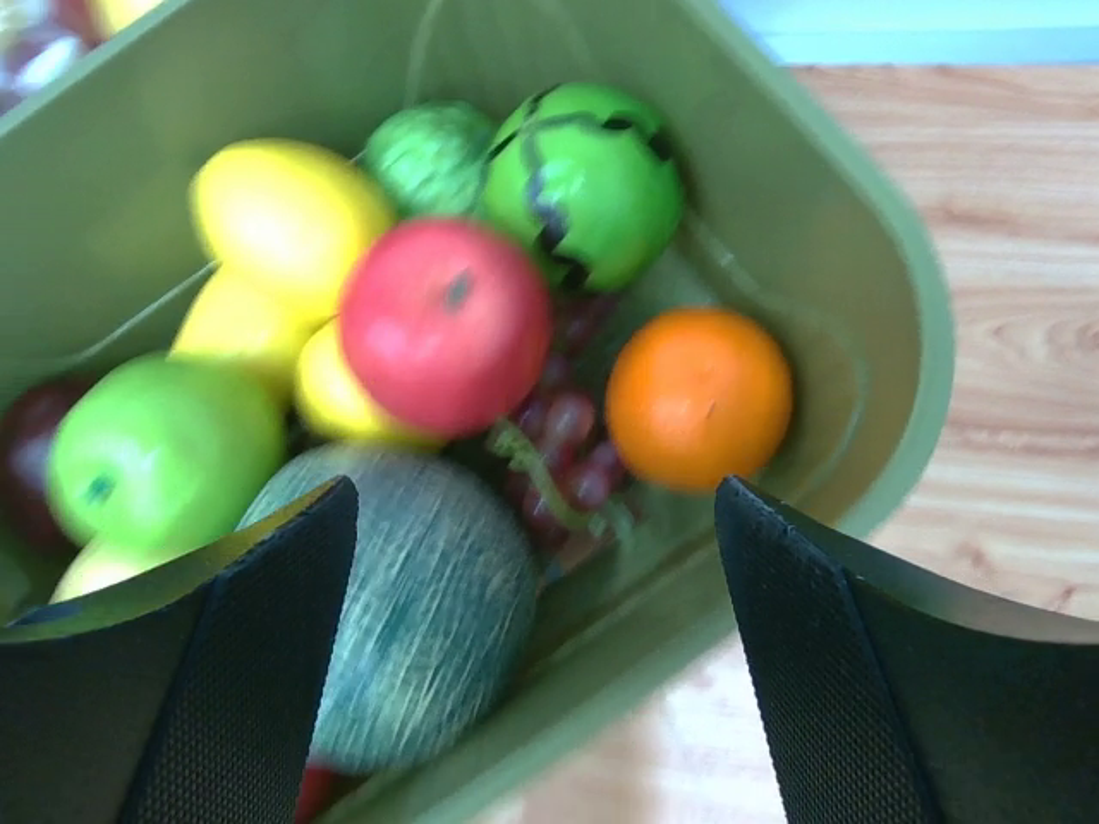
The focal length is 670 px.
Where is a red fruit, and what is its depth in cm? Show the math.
Position in the image: (28, 424)
Opposite edges: (32, 545), (49, 381)
Size in pixels = √((49 - 32)² + (545 - 381)²) = 165 px
Actual size ≈ 7.6 cm
Depth = focal length · actual size / size in pixels = 670 · 7.6 / 165 = 30.9 cm
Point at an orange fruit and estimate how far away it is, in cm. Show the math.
Position in the image: (699, 387)
Opposite edges: (670, 488), (729, 310)
Size in pixels = √((729 - 670)² + (488 - 310)²) = 188 px
Actual size ≈ 7.5 cm
Depth = focal length · actual size / size in pixels = 670 · 7.5 / 188 = 26.7 cm
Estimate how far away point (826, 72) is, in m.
0.37
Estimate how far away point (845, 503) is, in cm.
17.7
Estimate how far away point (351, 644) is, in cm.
20.3
